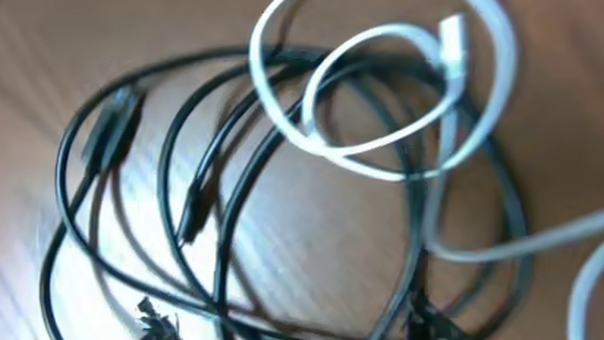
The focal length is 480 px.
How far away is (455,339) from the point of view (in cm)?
7.7

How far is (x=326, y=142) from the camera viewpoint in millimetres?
213

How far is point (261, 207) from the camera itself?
218mm

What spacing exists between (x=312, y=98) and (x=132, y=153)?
90 mm

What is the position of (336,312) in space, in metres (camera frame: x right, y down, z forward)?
(0.015, 0.065, 0.215)

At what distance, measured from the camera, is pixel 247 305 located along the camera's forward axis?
0.221 meters

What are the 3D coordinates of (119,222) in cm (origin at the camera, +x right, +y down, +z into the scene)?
(-8.9, 2.6, 22.8)

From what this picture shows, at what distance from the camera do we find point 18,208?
0.236m

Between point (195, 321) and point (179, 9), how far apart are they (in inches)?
5.80

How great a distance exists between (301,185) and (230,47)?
7.0cm

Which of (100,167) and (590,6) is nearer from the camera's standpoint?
(590,6)

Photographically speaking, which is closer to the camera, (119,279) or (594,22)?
(594,22)

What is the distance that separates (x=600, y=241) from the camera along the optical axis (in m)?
0.199

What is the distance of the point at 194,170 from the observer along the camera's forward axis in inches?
8.73

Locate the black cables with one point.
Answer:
[116,123]

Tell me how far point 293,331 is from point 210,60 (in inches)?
5.16

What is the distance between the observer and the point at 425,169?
0.680 ft
